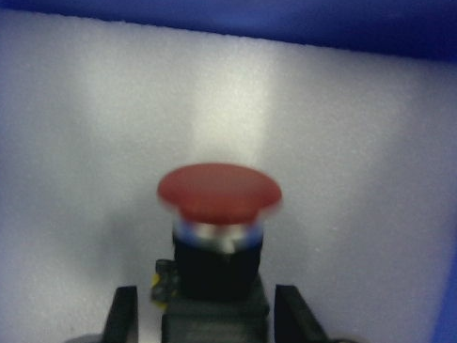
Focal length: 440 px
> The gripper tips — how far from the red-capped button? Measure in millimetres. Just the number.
46
